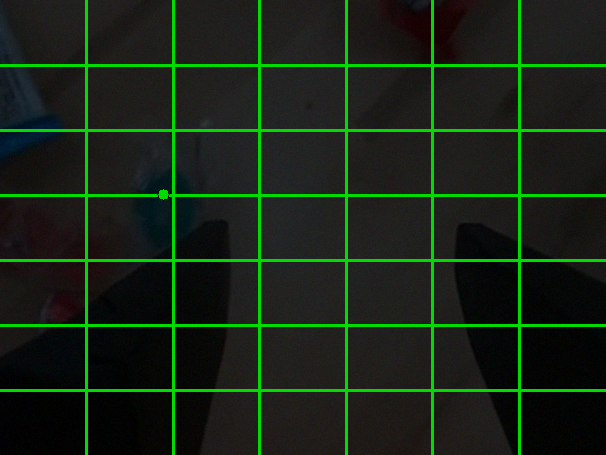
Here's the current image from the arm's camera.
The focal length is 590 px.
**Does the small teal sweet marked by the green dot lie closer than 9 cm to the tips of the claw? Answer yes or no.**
No.

